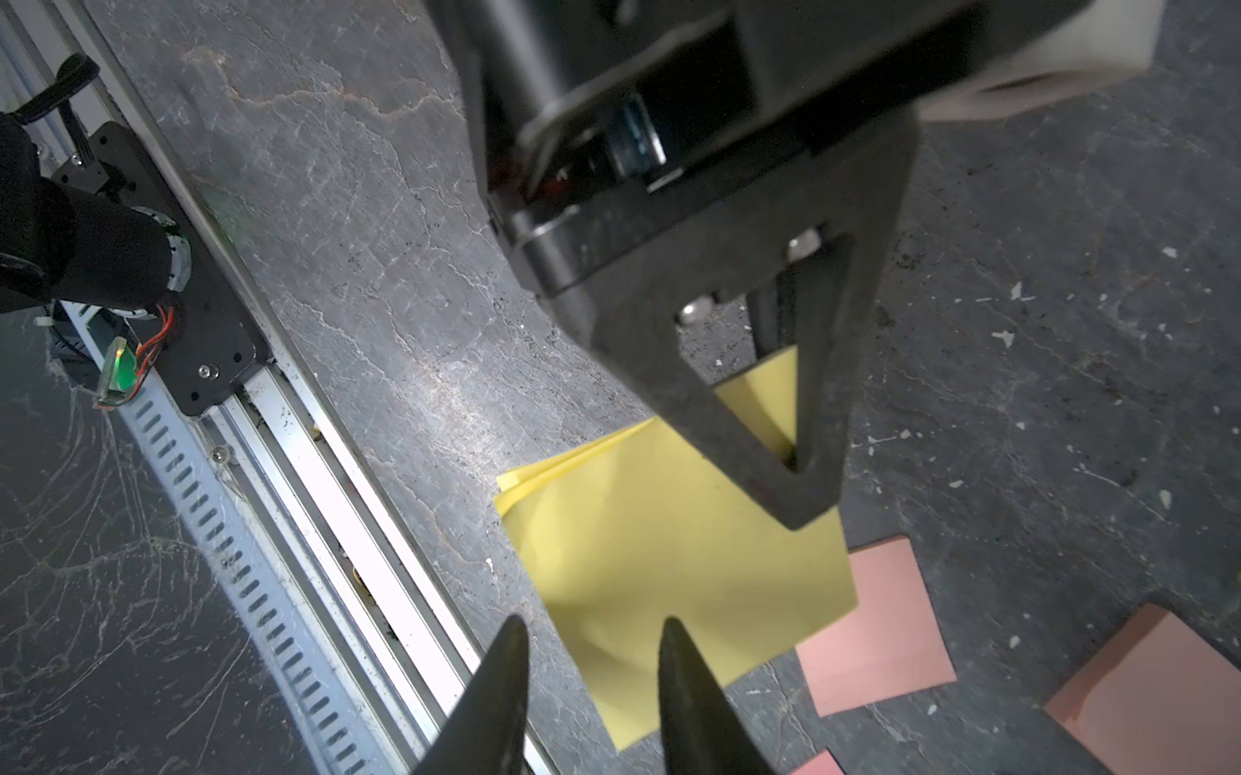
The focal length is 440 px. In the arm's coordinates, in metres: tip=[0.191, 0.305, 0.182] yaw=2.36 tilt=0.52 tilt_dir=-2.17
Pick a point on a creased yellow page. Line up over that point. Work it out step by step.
Creased yellow page: pixel (644, 542)
Spot straight below the gripper: (604, 619)
Offset right in the picture ~ 0.010 m
Offset up in the picture ~ 0.017 m
Picture right, in the arm's axes = (cos(yaw), sin(yaw)) = (cos(2.36), sin(2.36)) = (-0.710, 0.704)
Picture up, in the arm's axes = (-sin(yaw), cos(yaw)) = (-0.704, -0.710)
Move = offset right * picture right + offset up * picture up = 0.010 * (-0.710, 0.704) + 0.017 * (-0.704, -0.710) = (-0.019, -0.005) m
Goal = tip + move = (0.191, 0.305) + (-0.019, -0.005) = (0.172, 0.300) m
Length of the move = sqrt((-0.019)**2 + (-0.005)**2) = 0.01965 m
Lined up before moving (within 0.02 m)? 0.01965 < 0.02, so yes
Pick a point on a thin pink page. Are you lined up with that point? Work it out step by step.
Thin pink page: pixel (876, 657)
Spot straight below the gripper: (604, 619)
Offset right in the picture ~ 0.142 m
Offset up in the picture ~ -0.083 m
Picture right, in the arm's axes = (cos(yaw), sin(yaw)) = (cos(2.36), sin(2.36)) = (-0.710, 0.704)
Picture up, in the arm's axes = (-sin(yaw), cos(yaw)) = (-0.704, -0.710)
Move = offset right * picture right + offset up * picture up = 0.142 * (-0.710, 0.704) + (-0.083) * (-0.704, -0.710) = (-0.042, 0.159) m
Goal = tip + move = (0.191, 0.305) + (-0.042, 0.159) = (0.149, 0.464) m
Length of the move = sqrt((-0.042)**2 + 0.159**2) = 0.164 m
Lined up (within 0.02 m)? 0.164 >= 0.02, so no
